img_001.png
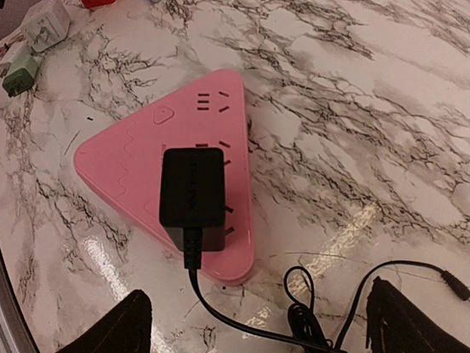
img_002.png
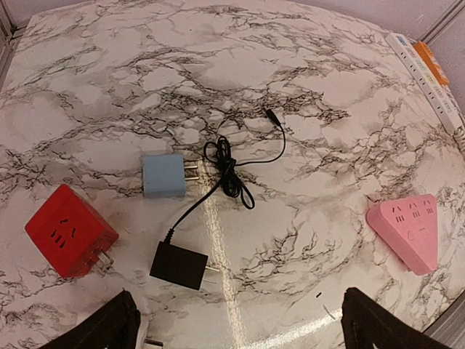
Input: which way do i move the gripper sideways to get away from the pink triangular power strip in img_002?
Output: Left.
